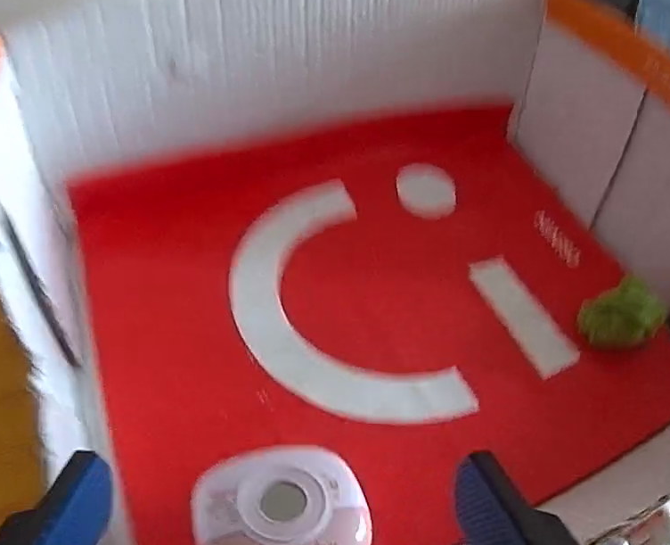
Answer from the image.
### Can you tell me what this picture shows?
A gripper with two blue-and-black fingers is over a red surface with white markings, enclosed by pale walls, with a rounded whitish-pink object near the bottom and a crumpled green item on the right.

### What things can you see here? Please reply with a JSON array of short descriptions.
["red surface with white shapes", "pale walls around the surface", "orange strip along a wall's top edge", "rounded whitish-pink object with a circular center", "crumpled green object", "two blue-and-black gripper fingers"]

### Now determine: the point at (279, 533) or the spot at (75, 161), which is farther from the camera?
The spot at (75, 161)

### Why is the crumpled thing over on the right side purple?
It isn't purple; the crumpled thing on the right is green.

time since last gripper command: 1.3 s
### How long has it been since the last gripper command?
It has been 1.3 s since the last gripper command.

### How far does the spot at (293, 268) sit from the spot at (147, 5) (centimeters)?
13.4 centimetres

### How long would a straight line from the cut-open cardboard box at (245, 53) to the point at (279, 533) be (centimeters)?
20.2 centimetres

